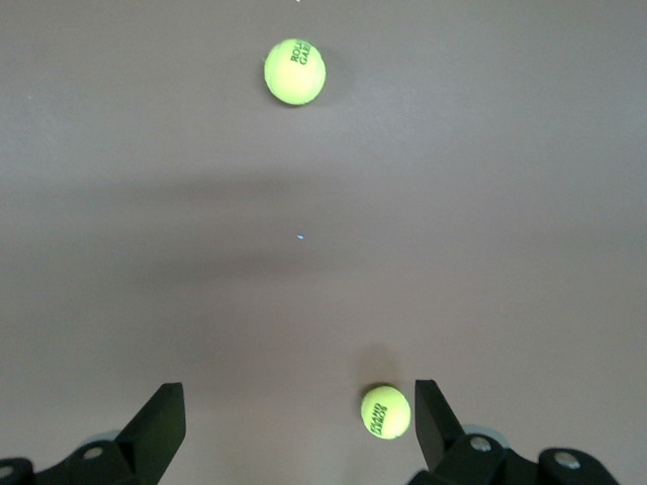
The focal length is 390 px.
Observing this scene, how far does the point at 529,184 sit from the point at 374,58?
259 mm

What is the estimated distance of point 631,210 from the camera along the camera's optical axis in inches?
20.78

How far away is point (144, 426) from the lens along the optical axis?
4.59 inches

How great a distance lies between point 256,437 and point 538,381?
1.433 ft

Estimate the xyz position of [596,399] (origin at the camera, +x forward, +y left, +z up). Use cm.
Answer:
(60.0, -42.0, -24.1)

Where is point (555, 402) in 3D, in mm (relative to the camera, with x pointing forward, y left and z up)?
(599, -355, -245)

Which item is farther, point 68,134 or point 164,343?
point 164,343

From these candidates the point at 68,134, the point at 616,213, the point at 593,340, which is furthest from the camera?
the point at 593,340

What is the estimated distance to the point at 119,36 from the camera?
0.454 m

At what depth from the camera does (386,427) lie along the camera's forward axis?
52.8 centimetres

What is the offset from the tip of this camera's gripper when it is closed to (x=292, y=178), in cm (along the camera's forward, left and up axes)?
(33.7, 3.2, 14.4)

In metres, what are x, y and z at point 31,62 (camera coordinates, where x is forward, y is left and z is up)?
(0.456, 0.346, 0.214)

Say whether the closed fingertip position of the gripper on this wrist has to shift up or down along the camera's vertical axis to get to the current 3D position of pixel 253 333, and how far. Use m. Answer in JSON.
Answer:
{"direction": "down", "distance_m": 0.067}

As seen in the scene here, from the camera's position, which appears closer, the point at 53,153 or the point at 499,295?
the point at 53,153

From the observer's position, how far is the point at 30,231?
505 mm

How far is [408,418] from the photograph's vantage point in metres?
0.538

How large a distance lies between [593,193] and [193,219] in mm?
533

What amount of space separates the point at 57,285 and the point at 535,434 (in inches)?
29.19

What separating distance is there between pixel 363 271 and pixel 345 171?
0.137m

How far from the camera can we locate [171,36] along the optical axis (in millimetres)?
456

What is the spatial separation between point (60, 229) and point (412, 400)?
54.7cm

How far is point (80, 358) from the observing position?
21.69 inches

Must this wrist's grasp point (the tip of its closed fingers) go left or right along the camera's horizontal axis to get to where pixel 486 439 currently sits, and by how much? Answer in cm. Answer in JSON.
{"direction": "right", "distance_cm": 5.4}

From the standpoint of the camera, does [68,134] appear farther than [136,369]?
No

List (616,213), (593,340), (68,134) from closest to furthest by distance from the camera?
(68,134) < (616,213) < (593,340)

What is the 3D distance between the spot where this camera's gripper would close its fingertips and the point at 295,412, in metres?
0.465

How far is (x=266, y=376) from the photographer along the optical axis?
22.36 inches
